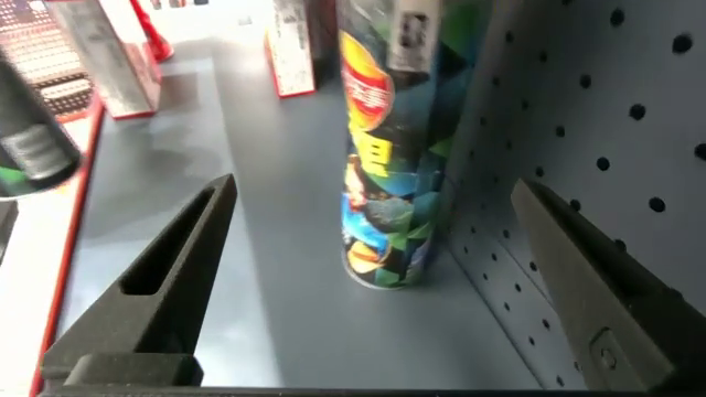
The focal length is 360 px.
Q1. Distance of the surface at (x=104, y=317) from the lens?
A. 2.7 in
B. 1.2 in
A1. A

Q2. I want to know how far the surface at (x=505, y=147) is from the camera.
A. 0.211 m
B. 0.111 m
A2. A

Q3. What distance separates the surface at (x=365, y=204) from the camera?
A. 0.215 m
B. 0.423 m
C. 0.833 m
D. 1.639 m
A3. A

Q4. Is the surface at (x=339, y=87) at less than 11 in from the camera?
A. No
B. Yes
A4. A

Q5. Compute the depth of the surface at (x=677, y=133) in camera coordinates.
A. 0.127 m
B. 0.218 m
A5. A

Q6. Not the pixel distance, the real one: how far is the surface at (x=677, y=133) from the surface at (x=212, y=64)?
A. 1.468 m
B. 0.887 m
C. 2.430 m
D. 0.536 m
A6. D

